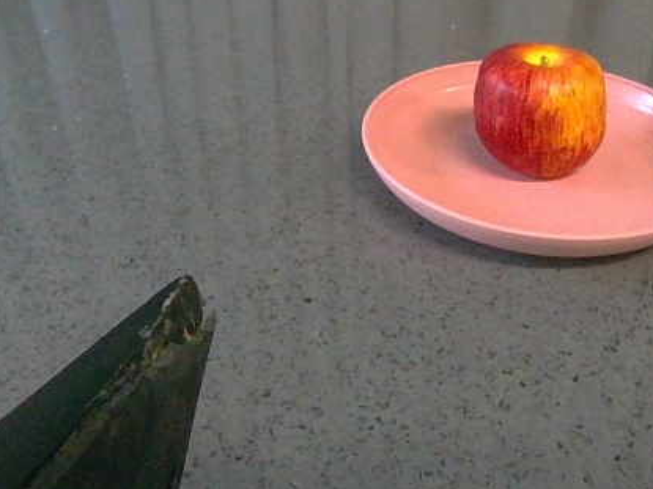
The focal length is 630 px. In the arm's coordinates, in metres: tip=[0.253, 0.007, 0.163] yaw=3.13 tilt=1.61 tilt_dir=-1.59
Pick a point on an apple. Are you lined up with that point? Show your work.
Apple: pixel (542, 107)
Where the gripper would land if it went straight down: below the image
Gap right in the image ≈ 0.064 m
Gap up in the image ≈ 0.199 m
Image right, in the arm's axes = (cos(yaw), sin(yaw)) = (cos(3.13), sin(3.13)) = (-1.000, 0.012)
Image up, in the arm's axes = (-sin(yaw), cos(yaw)) = (-0.012, -1.000)
Move = gap right × image right + gap up × image up = 0.064 × (-1.000, 0.012) + 0.199 × (-0.012, -1.000) = (-0.066, -0.198) m
Target = tip + move = (0.253, 0.007) + (-0.066, -0.198) = (0.187, -0.191) m
Length of the move = √((-0.066)² + (-0.198)²) = 0.209 m
Lined up (within 0.02 m)? 0.209 ≥ 0.02, so no
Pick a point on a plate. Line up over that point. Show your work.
Plate: pixel (649, 191)
Where the gripper would land if it went straight down: below the image
Gap right in the image ≈ 0.128 m
Gap up in the image ≈ 0.202 m
Image right, in the arm's axes = (cos(yaw), sin(yaw)) = (cos(3.13), sin(3.13)) = (-1.000, 0.012)
Image up, in the arm's axes = (-sin(yaw), cos(yaw)) = (-0.012, -1.000)
Move = gap right × image right + gap up × image up = 0.128 × (-1.000, 0.012) + 0.202 × (-0.012, -1.000) = (-0.130, -0.200) m
Target = tip + move = (0.253, 0.007) + (-0.130, -0.200) = (0.123, -0.193) m
Length of the move = √((-0.130)² + (-0.200)²) = 0.239 m
Already lined up (within 0.02 m)? 0.239 ≥ 0.02, so no
